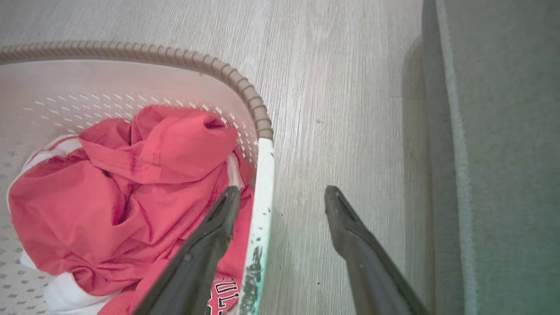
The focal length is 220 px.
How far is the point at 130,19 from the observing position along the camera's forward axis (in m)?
0.378

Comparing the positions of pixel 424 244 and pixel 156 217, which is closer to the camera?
pixel 156 217

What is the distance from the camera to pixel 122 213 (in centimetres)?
19.9

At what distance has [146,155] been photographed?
0.171 meters

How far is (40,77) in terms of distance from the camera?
178 mm

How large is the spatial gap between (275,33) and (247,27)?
4.9cm

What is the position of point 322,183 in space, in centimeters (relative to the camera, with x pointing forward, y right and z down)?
(28.3, 5.7, 3.6)

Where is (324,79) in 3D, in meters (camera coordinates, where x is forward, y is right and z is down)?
(0.326, 0.068, -0.116)

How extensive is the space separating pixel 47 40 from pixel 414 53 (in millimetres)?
640

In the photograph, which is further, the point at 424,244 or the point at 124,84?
the point at 424,244

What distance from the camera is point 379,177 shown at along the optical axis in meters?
0.282

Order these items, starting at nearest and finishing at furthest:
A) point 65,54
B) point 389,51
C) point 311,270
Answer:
point 65,54 < point 311,270 < point 389,51

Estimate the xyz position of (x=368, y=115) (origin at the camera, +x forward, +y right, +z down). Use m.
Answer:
(0.307, 0.127, -0.059)

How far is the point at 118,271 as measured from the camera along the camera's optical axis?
19.5cm

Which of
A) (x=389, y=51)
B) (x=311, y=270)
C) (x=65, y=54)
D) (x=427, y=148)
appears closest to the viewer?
(x=65, y=54)

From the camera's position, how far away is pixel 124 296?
18.7 centimetres

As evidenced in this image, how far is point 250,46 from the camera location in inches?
13.72

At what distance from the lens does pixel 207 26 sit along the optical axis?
0.364 m

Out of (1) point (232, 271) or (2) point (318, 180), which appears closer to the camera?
(1) point (232, 271)

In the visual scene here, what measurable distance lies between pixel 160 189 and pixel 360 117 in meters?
0.262

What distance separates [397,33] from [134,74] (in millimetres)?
376

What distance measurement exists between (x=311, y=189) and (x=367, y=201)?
7.2 centimetres

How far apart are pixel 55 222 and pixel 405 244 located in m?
0.360
